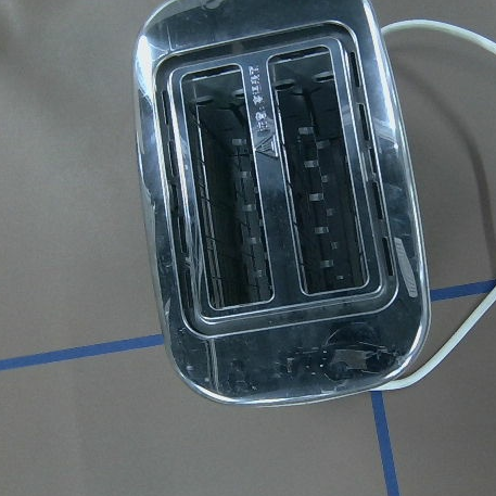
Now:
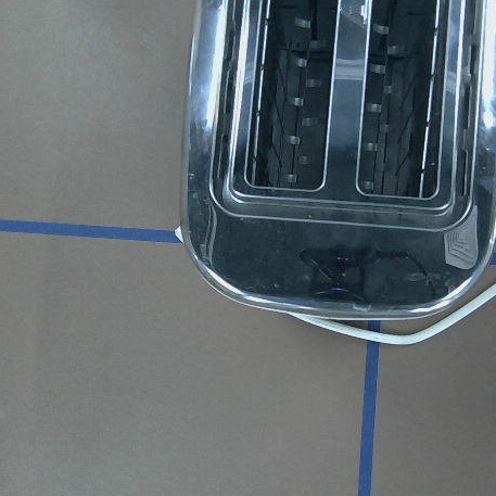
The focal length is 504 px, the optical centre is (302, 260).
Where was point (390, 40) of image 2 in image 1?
[317, 136]
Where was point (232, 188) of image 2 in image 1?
[201, 314]
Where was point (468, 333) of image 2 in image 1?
[459, 363]
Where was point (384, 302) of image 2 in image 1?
[347, 381]
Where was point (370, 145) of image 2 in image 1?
[322, 229]
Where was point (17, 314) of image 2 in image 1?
[60, 436]
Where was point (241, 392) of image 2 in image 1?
[268, 463]
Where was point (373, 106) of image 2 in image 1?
[316, 196]
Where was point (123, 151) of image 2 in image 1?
[119, 272]
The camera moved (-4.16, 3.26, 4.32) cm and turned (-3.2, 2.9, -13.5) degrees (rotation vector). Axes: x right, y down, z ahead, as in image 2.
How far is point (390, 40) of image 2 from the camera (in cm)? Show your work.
Same point in image 1: (317, 136)
Lens distortion: small
Without the rotation = (317, 136) rotated by (3.2, -2.9, 13.5) degrees = (324, 110)
Shift in y = 110 − 40 = 70 px
Pixels from centre = 110 − 260 = -150 px
Depth = (focal length × move down − pixels from centre × move ahead) ÷ shift = (504 × 3.26 − (-150) × 4.32) ÷ 70 = (1643.04 − (-648)) ÷ 70 = 2291.04 ÷ 70 = 32.7 cm
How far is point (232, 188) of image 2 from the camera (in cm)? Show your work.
Same point in image 1: (201, 314)
Lens distortion: small
Without the rotation = (201, 314) rotated by (3.2, -2.9, 13.5) degrees = (168, 258)
Shift in y = 258 − 188 = 70 px
Pixels from centre = 258 − 260 = -2 px
Depth = (focal length × move down − pixels from centre × move ahead) ÷ shift = (504 × 3.26 − (-2) × 4.32) ÷ 70 = (1643.04 − (-8.64)) ÷ 70 = 1651.68 ÷ 70 = 23.6 cm
